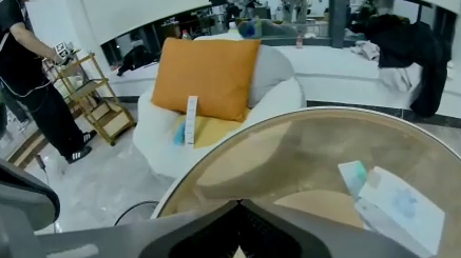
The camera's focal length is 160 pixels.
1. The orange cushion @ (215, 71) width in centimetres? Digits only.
33.8
